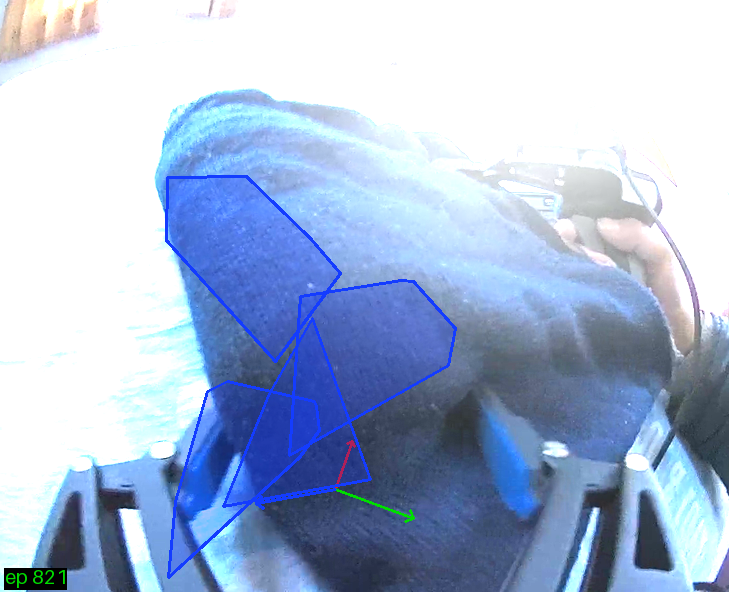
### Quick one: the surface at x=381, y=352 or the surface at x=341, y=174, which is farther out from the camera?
the surface at x=341, y=174

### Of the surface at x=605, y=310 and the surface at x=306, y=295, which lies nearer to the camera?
the surface at x=306, y=295

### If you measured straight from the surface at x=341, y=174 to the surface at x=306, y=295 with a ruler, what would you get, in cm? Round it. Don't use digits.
seven centimetres

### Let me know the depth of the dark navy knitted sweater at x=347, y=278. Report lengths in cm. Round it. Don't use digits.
nine centimetres

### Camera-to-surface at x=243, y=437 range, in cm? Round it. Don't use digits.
seven centimetres

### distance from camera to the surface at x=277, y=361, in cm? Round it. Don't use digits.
eight centimetres

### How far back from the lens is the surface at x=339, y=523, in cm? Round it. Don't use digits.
seven centimetres

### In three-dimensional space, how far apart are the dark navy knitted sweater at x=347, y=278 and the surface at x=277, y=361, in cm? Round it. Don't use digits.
three centimetres

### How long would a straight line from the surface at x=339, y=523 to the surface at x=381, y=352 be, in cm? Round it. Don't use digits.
five centimetres

